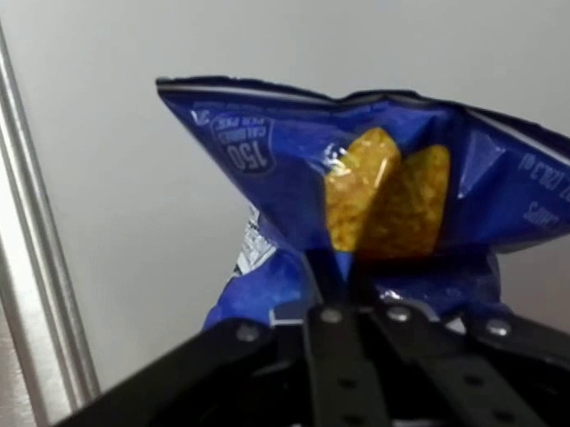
The image puts the sink at (25, 264) at a depth of 26.0 cm.
The blue snack bag at (407, 169) is at a depth of 15.0 cm.
Of the two, the counter at (119, 264) and the surface at (507, 393), the farther is the counter at (119, 264).
The surface at (448, 271) sits 16.2 cm from the camera.
Relative to the camera, the surface at (11, 390) sits at a depth of 27.0 cm.
The extra depth of the surface at (191, 322) over the surface at (430, 109) is 11.5 cm.
